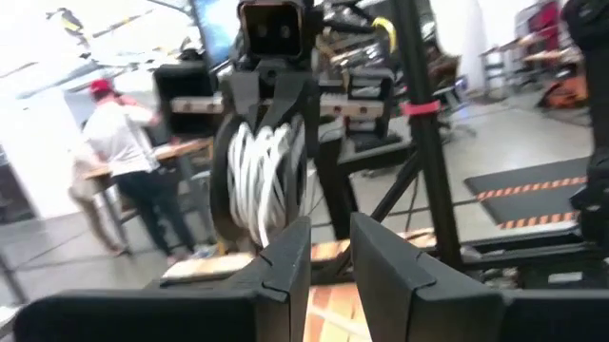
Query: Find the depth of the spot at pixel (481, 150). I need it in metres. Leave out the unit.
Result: 3.44
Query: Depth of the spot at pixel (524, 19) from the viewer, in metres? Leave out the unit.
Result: 4.88
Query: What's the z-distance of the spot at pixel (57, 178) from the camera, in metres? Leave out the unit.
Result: 4.62
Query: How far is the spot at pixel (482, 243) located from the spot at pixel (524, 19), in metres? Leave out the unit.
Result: 5.93
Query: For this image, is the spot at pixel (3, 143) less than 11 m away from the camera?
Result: yes
